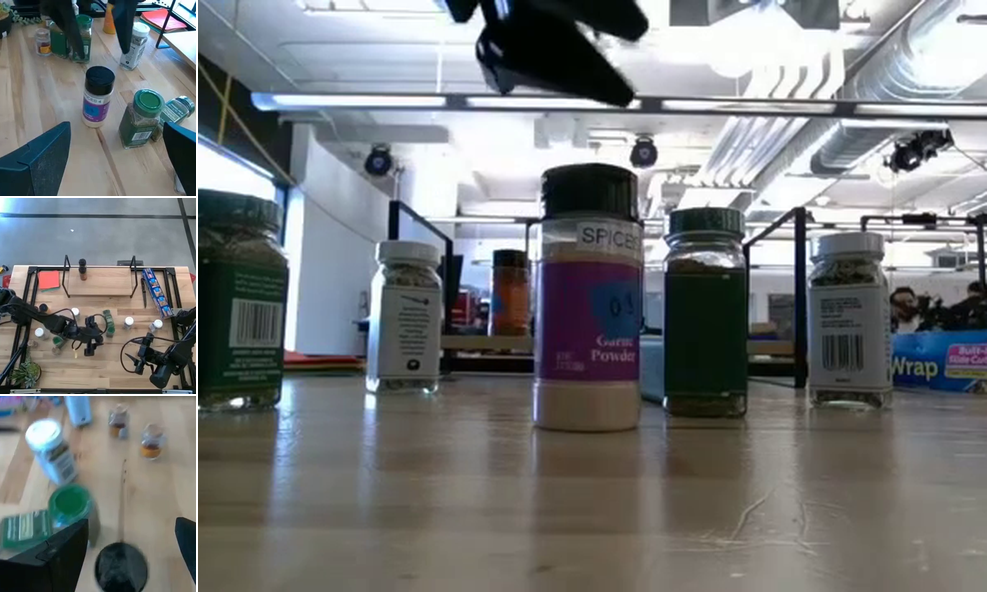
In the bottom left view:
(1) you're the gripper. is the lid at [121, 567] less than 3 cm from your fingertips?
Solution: No.
